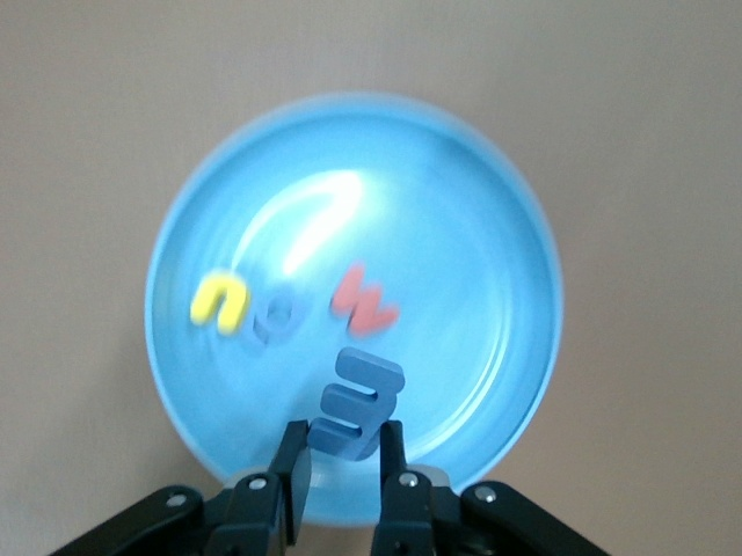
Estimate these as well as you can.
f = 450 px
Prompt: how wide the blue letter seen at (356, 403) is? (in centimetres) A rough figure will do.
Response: 2cm

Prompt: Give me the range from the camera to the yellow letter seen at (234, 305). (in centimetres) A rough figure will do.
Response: 20cm

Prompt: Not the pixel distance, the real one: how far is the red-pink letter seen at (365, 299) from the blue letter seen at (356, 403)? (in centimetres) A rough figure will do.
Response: 8cm

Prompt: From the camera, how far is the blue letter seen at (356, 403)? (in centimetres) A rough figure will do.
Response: 15cm

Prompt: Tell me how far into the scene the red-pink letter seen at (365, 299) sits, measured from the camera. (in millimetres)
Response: 223mm

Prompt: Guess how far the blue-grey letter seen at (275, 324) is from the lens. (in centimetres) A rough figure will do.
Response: 22cm

